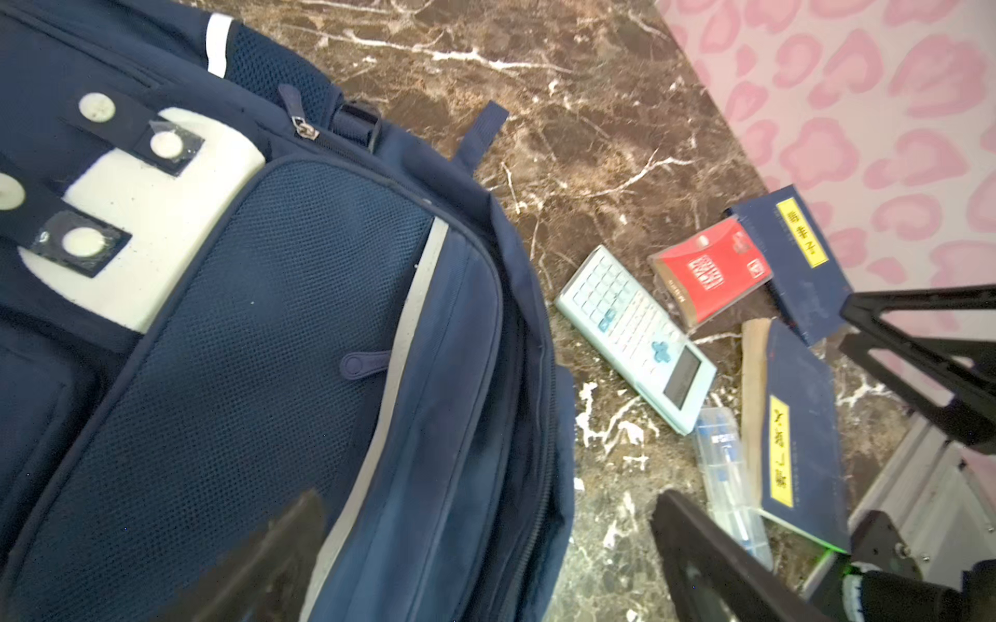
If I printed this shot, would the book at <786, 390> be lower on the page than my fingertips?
no
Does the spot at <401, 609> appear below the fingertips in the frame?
yes
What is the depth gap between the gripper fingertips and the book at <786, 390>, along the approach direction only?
23.0 cm
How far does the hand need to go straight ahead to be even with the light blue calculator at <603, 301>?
22.6 cm
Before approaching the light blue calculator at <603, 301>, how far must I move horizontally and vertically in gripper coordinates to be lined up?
11.2 cm to the right; 4.8 cm down
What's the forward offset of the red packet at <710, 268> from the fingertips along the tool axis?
31.1 cm
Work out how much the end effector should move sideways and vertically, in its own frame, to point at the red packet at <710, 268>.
26.3 cm to the right; 5.0 cm down
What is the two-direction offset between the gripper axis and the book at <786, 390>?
32.5 cm to the right; 14.9 cm down
